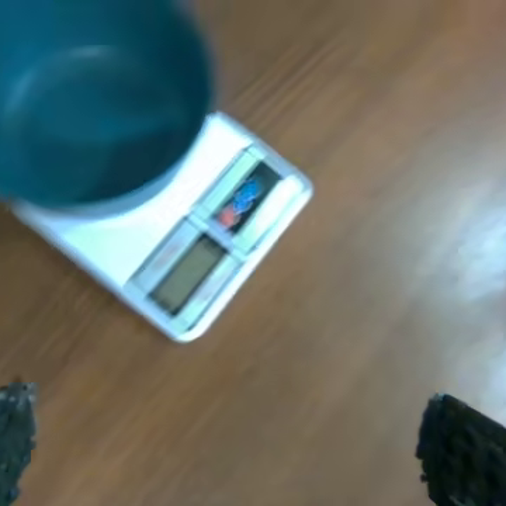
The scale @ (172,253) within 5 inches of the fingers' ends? No.
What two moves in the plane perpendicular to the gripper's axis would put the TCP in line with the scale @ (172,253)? 1.7 inches to the left, 2.8 inches down.
